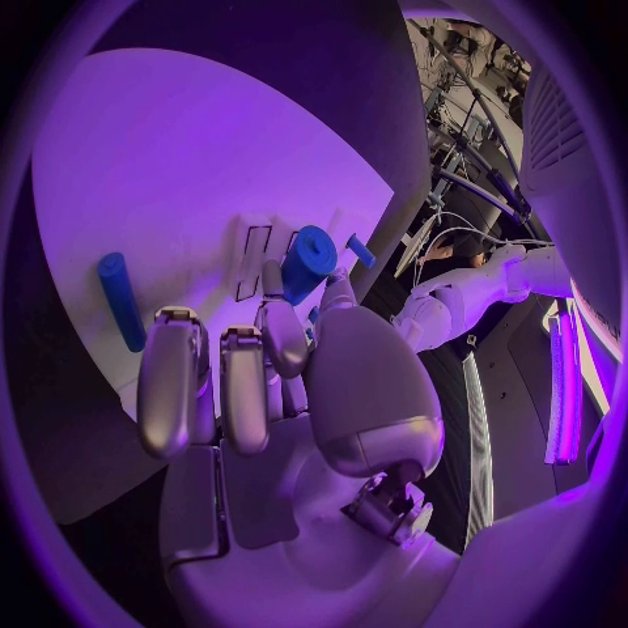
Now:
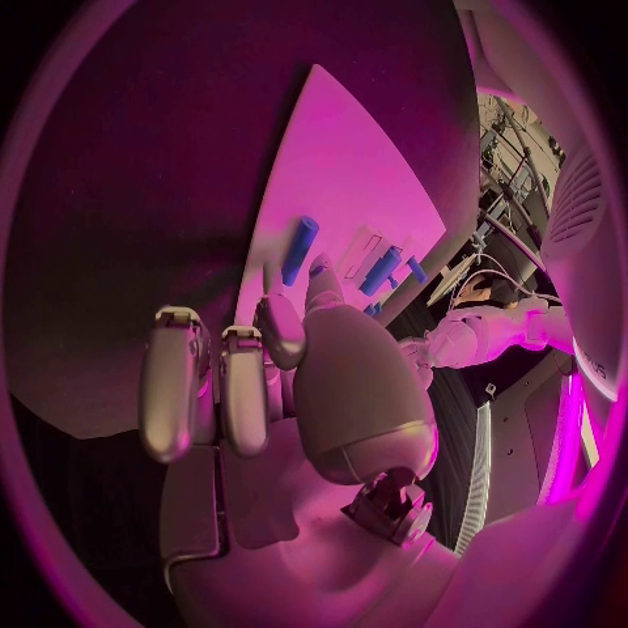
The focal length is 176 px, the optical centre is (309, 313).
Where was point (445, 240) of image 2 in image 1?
[397, 209]
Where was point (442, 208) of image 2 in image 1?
[381, 166]
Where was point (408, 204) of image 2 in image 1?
[316, 167]
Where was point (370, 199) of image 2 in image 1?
[226, 179]
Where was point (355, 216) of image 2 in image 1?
[209, 217]
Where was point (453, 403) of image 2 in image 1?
[437, 365]
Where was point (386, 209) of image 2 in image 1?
[271, 185]
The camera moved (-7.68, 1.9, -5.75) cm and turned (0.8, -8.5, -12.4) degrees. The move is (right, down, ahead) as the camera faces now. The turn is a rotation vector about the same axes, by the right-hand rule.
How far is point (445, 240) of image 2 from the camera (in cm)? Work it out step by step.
In image 1: (397, 209)
Lens distortion: too large to triangulate
Estimated depth: about 35.4 cm
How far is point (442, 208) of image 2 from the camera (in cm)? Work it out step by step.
In image 1: (381, 166)
Lens distortion: too large to triangulate
Estimated depth: about 22.8 cm
